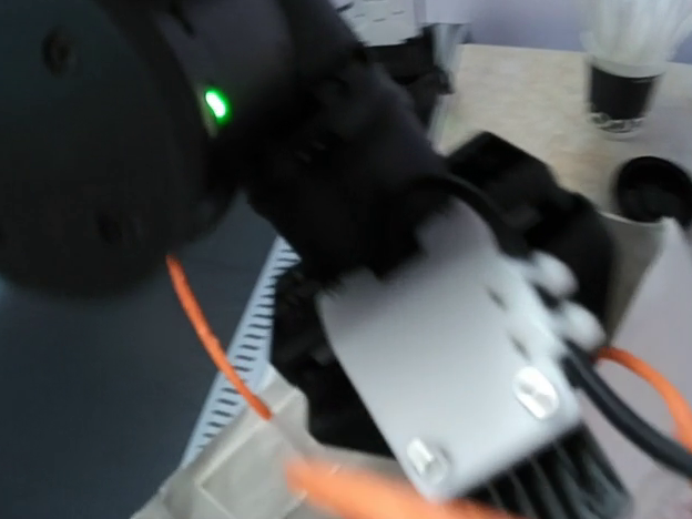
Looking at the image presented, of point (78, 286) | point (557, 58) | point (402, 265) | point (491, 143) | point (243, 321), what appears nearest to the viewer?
point (78, 286)

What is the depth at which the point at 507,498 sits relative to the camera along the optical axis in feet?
0.336

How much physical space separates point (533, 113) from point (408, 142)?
52.9cm

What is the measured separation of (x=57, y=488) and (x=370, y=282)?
427 mm

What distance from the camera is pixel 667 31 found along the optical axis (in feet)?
1.545

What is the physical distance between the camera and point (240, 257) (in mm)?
562

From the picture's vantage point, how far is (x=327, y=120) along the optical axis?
0.146 metres

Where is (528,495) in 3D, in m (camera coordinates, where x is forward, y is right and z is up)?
(0.101, 0.035, -0.045)

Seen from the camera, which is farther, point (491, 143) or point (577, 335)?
point (491, 143)

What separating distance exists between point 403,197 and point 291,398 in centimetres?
12.5

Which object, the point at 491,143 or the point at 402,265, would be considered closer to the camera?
the point at 402,265

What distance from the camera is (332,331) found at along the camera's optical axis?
146 mm

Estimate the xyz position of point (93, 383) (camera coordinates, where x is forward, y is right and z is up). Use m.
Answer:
(0.497, -0.236, -0.116)

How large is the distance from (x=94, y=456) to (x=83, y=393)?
6.6 cm

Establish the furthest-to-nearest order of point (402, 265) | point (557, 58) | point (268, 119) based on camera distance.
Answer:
point (557, 58) → point (402, 265) → point (268, 119)

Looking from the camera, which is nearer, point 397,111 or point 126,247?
point 126,247

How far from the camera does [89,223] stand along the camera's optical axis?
8.3 cm

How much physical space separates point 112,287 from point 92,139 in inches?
1.05

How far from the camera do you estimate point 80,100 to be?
0.237ft

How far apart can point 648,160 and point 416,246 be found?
1.558 ft

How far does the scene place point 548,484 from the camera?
0.100 metres

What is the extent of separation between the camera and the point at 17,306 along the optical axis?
56.9 centimetres

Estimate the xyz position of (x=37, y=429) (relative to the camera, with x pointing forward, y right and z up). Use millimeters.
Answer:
(475, -287, -158)
